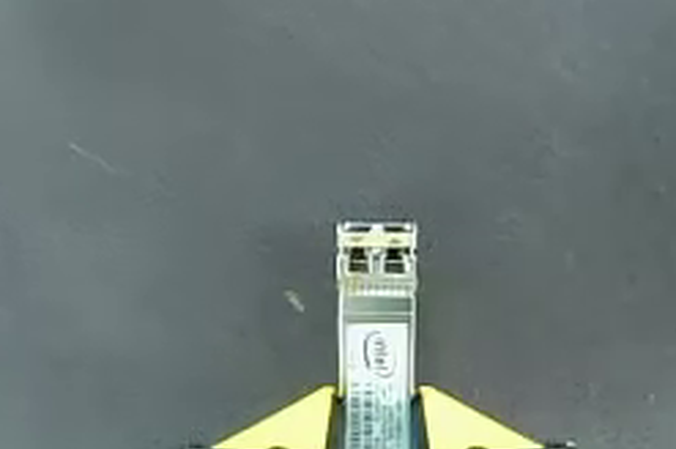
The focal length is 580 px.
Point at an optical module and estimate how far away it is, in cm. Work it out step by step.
Position in the image: (376, 332)
Edges: (340, 365), (414, 365)
Size in the image = 414 - 340 = 74 px
True size ≈ 1.4 cm
Depth = focal length · true size / size in the image = 580 · 1.4 / 74 = 11.0 cm
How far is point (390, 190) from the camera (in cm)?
11.5
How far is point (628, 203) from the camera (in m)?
0.109
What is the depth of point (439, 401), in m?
0.100
